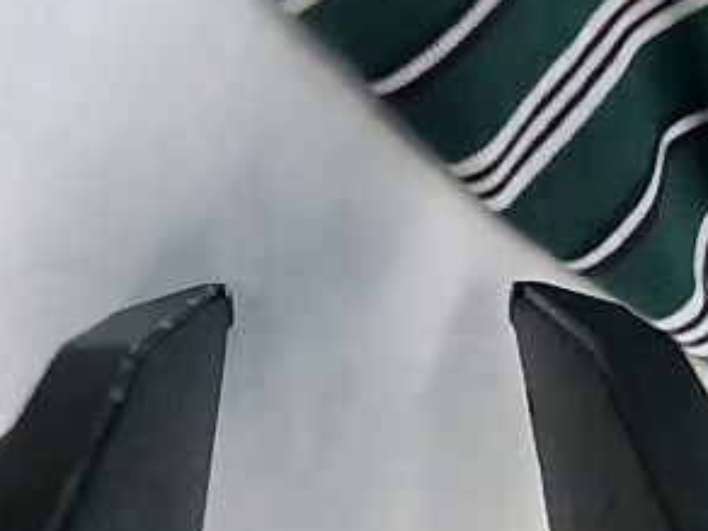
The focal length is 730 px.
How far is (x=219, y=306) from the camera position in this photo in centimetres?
9.0

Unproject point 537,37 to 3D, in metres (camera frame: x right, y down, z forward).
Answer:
(0.026, -0.033, 0.108)

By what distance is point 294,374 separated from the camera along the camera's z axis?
109 millimetres

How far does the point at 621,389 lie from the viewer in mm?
67

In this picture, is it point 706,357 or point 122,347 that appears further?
point 706,357

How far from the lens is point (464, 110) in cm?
10.9

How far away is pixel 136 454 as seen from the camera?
65mm

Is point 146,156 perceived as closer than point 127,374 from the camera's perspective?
No

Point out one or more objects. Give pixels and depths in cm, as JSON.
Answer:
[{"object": "striped hem", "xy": [706, 13], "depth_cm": 11.3}]

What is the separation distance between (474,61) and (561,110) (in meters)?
0.01

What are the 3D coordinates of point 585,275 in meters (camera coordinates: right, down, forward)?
(0.037, 0.002, 0.119)

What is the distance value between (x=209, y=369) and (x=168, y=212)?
0.099ft

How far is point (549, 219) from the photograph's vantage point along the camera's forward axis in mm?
114

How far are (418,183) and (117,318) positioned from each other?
5.6 centimetres

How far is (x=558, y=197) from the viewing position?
0.371ft

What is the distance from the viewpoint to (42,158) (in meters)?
0.10

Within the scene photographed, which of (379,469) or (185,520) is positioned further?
(379,469)

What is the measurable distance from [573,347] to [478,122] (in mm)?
44
